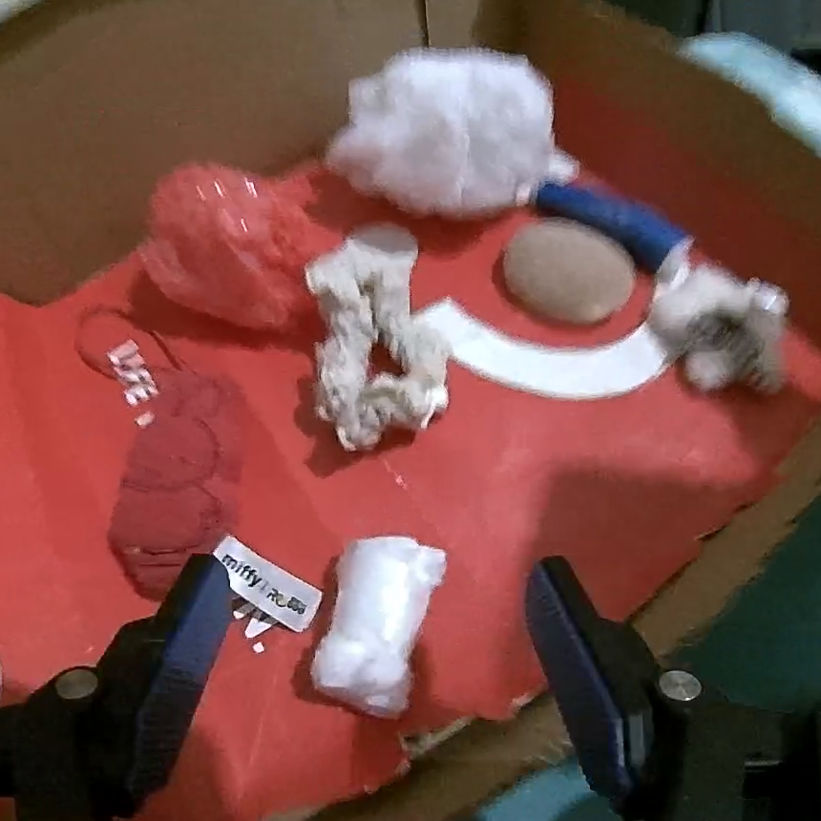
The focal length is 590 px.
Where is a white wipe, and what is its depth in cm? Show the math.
Location: (360, 283)
Edge pixels: (322, 341), (437, 333)
Size in the image = √((437 − 322)² + (341 − 333)²) = 115 px
Real size ≈ 4.0 cm
Depth = focal length × real size ÷ size in the image = 590 × 4.0 ÷ 115 = 20.5 cm
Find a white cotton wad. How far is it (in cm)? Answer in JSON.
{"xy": [387, 576], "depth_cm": 15.5}
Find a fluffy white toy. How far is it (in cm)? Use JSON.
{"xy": [726, 326], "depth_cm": 20.2}
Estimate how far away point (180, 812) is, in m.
0.13
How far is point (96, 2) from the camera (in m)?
0.17
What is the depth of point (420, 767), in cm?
13.5
